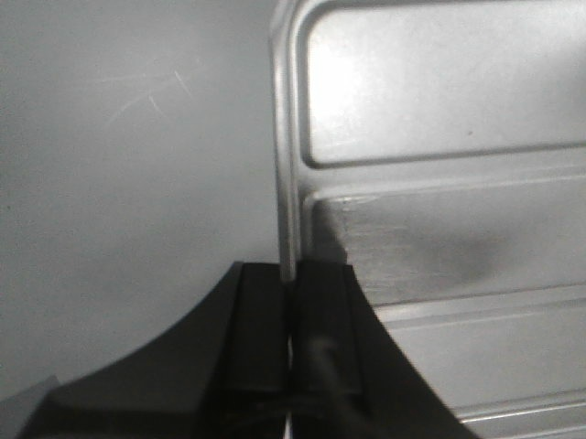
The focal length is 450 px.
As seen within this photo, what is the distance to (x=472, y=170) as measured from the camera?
0.119 meters

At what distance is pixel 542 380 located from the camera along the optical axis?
0.155 m

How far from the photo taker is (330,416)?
0.064m

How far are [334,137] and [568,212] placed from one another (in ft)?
0.244

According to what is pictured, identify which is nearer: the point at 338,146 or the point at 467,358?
the point at 338,146

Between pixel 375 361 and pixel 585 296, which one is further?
pixel 585 296

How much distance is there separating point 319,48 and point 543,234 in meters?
0.084

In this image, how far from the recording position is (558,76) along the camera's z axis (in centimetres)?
12.0

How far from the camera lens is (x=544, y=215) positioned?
0.426 feet

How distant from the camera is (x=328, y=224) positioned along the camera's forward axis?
12.0cm

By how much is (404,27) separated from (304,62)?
2.7 cm

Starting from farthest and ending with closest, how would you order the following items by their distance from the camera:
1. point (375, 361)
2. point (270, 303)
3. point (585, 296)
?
point (585, 296)
point (270, 303)
point (375, 361)

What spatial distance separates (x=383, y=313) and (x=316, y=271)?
0.043 meters

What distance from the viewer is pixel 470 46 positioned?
0.119 meters

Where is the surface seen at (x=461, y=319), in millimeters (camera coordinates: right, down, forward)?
(54, 37, 138)

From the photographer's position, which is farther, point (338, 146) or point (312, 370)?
point (338, 146)

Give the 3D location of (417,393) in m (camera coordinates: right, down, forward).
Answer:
(0.020, 0.029, 0.069)

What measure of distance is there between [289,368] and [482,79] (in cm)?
8.4

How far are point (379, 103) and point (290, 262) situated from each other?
0.152ft

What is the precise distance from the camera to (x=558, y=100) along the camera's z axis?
0.121 m

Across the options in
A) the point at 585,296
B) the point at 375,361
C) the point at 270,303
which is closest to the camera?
the point at 375,361

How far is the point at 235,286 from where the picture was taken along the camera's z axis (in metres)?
0.102

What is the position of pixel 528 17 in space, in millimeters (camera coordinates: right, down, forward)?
(64, -47, 119)
